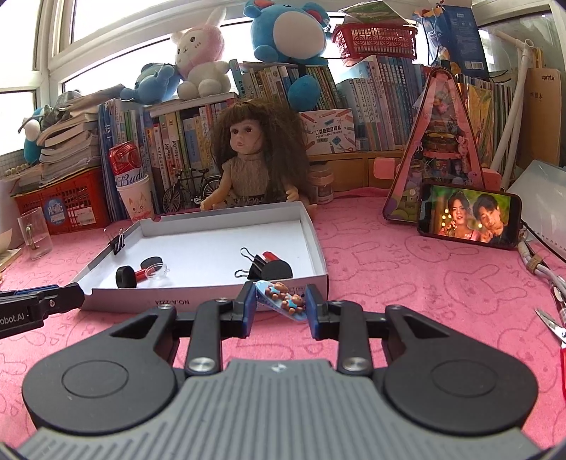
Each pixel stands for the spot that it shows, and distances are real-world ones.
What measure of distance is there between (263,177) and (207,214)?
124mm

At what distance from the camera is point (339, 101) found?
0.566 meters

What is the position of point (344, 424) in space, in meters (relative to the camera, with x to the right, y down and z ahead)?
(0.012, 0.037, 0.038)

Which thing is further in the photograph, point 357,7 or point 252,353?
point 357,7

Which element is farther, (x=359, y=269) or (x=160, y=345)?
(x=359, y=269)

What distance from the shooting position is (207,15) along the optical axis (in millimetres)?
570

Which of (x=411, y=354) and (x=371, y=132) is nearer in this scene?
(x=411, y=354)

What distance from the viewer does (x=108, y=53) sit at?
59.1 cm

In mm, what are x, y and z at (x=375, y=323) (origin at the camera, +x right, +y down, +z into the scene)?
(34, 35, 85)

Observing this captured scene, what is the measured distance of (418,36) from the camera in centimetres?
51.7

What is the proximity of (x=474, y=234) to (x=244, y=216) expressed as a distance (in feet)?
1.207

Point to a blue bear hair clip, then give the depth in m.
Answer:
[281,300], 0.129 m

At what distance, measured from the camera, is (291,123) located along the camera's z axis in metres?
0.453

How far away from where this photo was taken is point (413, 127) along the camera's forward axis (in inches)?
13.03

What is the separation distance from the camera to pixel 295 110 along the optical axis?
0.536 metres

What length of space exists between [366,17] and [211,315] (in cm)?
63.5

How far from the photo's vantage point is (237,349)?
0.667 ft

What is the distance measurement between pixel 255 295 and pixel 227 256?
0.237 meters
